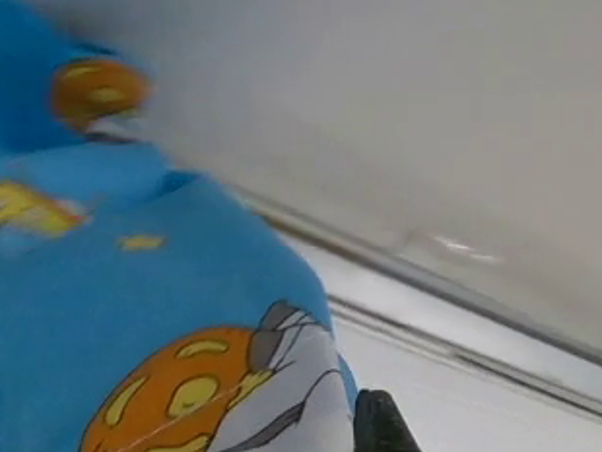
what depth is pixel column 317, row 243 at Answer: 353 mm
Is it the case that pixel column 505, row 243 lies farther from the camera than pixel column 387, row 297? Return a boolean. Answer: False
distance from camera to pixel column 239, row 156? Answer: 303 mm
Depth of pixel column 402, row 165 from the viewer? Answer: 281 mm
